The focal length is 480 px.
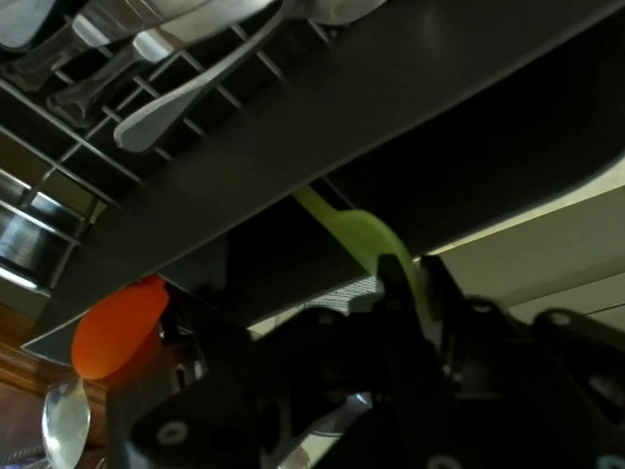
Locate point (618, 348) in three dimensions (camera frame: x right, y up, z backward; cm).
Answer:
(7.0, -2.6, -10.7)

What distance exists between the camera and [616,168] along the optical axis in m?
0.334

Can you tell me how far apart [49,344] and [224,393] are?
0.214m

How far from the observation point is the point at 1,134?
0.962 ft

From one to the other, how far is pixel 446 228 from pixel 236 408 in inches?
4.24

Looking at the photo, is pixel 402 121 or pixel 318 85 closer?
pixel 402 121

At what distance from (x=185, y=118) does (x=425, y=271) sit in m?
0.174

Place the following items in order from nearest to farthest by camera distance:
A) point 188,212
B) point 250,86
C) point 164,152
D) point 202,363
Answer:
point 202,363
point 188,212
point 250,86
point 164,152

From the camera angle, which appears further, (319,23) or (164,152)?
(164,152)

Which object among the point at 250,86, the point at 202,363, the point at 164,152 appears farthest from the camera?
the point at 164,152

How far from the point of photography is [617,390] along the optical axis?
0.106m

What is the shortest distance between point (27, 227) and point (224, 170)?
161 millimetres

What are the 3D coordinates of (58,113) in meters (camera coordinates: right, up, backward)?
(-0.143, 0.068, -0.273)

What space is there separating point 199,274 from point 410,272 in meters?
0.117

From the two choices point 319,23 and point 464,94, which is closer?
point 464,94

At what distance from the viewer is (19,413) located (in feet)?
1.089

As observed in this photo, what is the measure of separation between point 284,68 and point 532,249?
0.679 m

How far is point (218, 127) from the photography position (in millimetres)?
265

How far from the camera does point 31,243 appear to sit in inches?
11.69

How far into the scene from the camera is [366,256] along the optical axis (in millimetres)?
177

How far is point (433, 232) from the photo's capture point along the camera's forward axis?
0.173 metres

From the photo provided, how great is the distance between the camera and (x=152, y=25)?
0.185m

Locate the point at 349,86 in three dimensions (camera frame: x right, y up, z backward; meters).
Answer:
(0.014, 0.056, -0.181)
